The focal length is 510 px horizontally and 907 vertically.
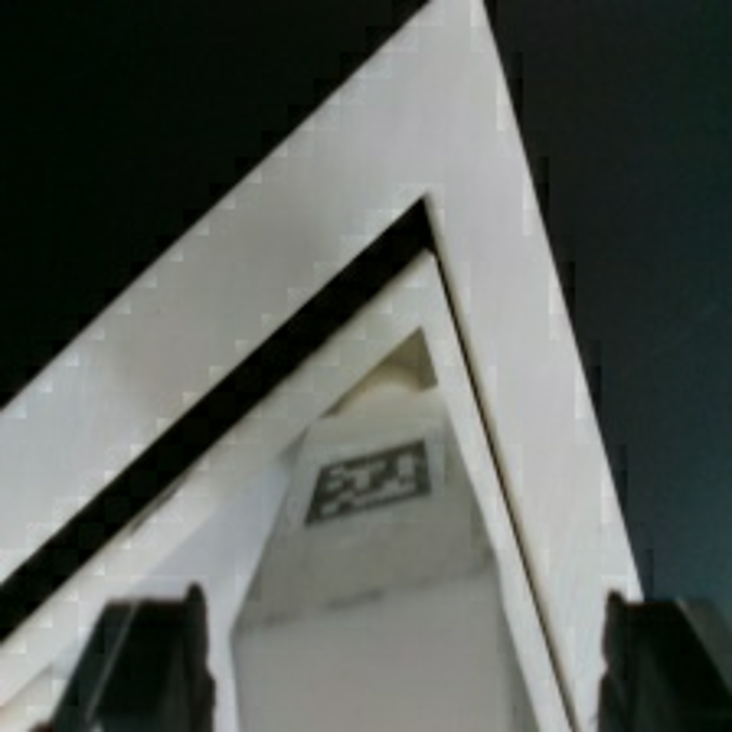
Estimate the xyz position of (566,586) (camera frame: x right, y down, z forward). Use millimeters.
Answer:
(45, 29, 118)

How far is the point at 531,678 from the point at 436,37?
3.33 inches

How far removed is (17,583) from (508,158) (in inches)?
5.53

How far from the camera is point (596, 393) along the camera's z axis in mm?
140

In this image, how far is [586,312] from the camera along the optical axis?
0.139 metres

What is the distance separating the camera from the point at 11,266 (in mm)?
144

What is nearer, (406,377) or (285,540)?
(285,540)

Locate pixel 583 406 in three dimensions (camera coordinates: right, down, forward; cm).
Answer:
(4.7, 0.6, 11.5)

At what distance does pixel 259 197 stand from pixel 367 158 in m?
0.024

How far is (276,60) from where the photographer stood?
0.451ft

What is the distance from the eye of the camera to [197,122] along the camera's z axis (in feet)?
0.458

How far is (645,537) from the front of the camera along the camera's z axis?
0.143 m

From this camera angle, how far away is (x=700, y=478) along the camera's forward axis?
0.142 meters

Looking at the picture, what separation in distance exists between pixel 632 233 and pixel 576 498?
0.048 meters

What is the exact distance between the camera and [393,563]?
0.206 ft

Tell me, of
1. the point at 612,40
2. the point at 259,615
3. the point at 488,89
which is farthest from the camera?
the point at 612,40

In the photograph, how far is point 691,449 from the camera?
14.1 centimetres

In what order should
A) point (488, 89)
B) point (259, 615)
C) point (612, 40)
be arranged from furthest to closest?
point (612, 40) → point (488, 89) → point (259, 615)

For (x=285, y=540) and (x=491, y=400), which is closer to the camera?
(x=285, y=540)

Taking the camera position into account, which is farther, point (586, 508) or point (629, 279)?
point (629, 279)

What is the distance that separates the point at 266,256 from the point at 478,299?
0.048m

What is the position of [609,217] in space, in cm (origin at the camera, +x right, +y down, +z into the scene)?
(6.3, -2.1, 13.7)

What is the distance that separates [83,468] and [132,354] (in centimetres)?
2.0
